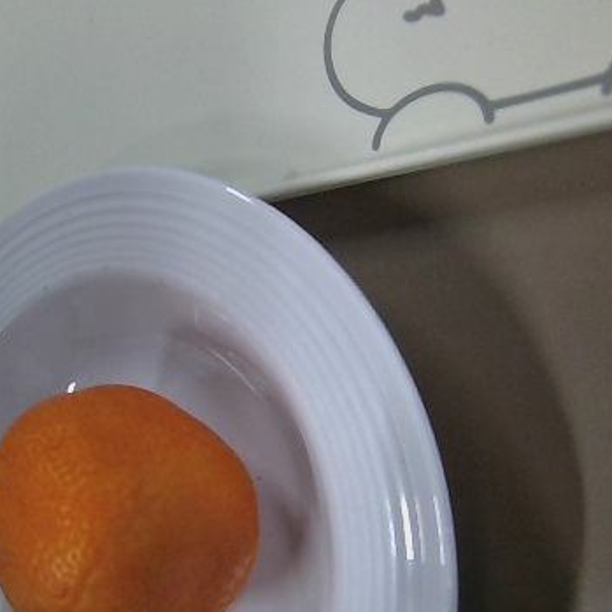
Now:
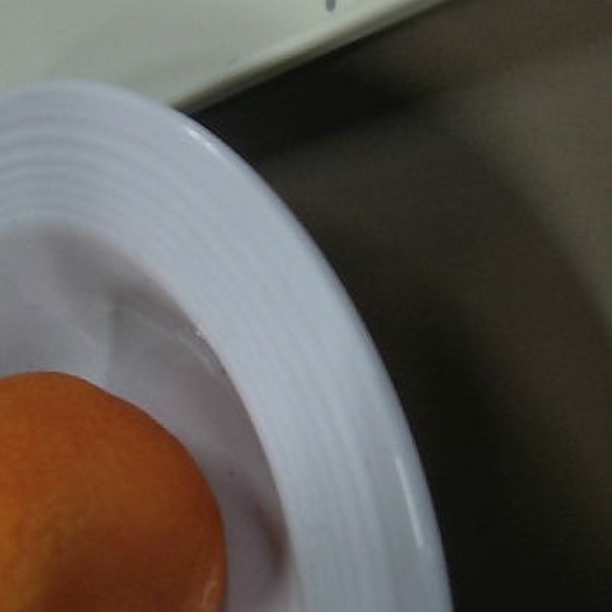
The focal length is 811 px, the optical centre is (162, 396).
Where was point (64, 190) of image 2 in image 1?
[159, 249]
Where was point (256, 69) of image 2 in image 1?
[316, 182]
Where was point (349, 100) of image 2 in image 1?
[382, 214]
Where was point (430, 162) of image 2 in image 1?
[439, 265]
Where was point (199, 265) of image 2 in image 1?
[275, 317]
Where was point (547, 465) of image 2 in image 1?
[507, 479]
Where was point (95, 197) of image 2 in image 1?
[188, 258]
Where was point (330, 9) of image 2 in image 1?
[375, 149]
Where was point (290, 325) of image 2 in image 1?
[348, 365]
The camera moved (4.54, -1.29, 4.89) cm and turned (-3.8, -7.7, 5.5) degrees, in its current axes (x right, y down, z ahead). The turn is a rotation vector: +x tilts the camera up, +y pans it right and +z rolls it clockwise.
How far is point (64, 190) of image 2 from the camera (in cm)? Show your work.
In image 1: (159, 249)
Lens distortion: small
Without the rotation = (159, 249) rotated by (3.8, 7.7, -5.5) degrees = (252, 187)
Parallax in x = 252 - 64 = 188 px
Pixels from centre = 252 - 162 = 90 px
Depth = (focal length * move right - pixels from centre * move ahead) / parallax = (811 * 4.54 - 90 * 4.89) / 188 = (3681.94 - 440.1) / 188 = 3241.84 / 188 = 17.2 cm
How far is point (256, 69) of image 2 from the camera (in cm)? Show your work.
In image 1: (316, 182)
Lens distortion: small
Without the rotation = (316, 182) rotated by (3.8, 7.7, -5.5) degrees = (412, 95)
Parallax in x = 412 - 256 = 156 px
Pixels from centre = 412 - 162 = 250 px
Depth = (focal length * move right - pixels from centre * move ahead) / parallax = (811 * 4.54 - 250 * 4.89) / 156 = (3681.94 - 1222.5) / 156 = 2459.44 / 156 = 15.8 cm
